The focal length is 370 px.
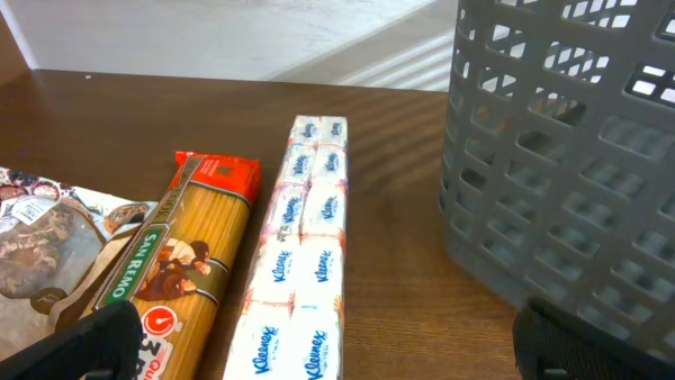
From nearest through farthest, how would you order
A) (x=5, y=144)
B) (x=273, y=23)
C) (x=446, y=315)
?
(x=446, y=315), (x=5, y=144), (x=273, y=23)

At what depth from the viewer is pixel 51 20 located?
1.876ft

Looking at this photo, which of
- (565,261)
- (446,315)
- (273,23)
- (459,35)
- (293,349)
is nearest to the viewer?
(293,349)

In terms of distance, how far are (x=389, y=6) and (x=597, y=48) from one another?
0.43m

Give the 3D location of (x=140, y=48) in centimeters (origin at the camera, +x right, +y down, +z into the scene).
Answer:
(-32.1, -22.9, 59.0)

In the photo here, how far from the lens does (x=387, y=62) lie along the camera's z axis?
0.58 metres

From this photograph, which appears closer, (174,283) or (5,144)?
(174,283)

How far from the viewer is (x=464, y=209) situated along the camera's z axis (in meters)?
0.27

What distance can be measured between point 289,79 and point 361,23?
14.6cm

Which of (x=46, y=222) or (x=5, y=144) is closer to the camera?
(x=46, y=222)

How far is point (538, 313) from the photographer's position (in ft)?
0.26

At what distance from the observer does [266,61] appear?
0.59m

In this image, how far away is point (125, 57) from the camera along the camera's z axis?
600mm

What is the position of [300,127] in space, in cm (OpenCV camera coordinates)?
(-3.4, -5.8, 34.2)

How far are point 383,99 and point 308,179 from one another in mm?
325

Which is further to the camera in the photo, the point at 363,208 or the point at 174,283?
the point at 363,208

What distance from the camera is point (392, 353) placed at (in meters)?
0.25

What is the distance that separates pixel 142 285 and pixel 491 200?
0.24 m

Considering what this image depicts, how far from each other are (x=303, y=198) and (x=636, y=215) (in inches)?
7.60

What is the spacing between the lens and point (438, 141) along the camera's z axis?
18.63 inches

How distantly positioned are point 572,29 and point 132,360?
194 mm

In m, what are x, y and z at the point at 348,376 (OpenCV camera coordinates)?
(0.007, 0.121, 0.236)

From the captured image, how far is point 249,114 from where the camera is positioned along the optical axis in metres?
0.51
